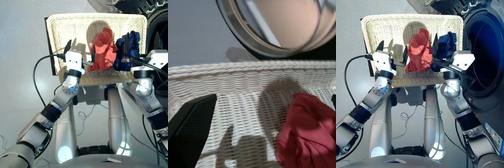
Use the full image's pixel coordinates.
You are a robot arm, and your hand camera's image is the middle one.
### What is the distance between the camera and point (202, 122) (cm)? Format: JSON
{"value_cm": 8.7}

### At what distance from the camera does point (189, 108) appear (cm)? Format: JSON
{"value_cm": 8.0}

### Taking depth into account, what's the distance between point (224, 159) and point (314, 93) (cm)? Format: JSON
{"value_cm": 17.9}

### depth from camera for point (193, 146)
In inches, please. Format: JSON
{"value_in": 3.0}

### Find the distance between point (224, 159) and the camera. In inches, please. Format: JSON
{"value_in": 6.9}

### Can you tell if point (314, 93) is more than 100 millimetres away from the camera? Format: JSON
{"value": true}

